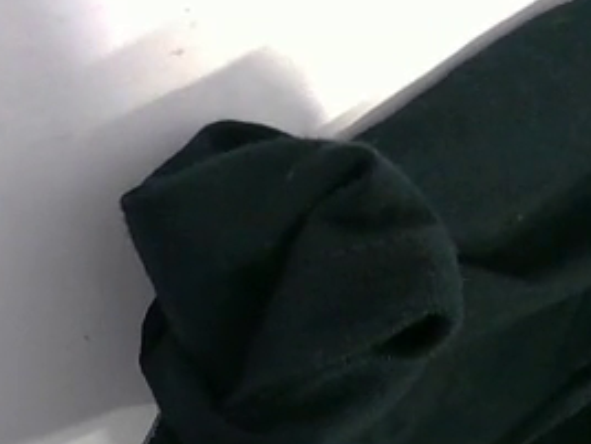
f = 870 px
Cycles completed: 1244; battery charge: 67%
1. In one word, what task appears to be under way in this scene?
Folding
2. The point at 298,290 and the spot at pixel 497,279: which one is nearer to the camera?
point at 298,290
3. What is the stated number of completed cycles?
The stated number of completed cycles is 1244.
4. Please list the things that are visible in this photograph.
Dark fabric, pale surface
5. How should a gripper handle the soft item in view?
It should pinch a raised fold gently and lift slowly to avoid snagging or dragging the material.
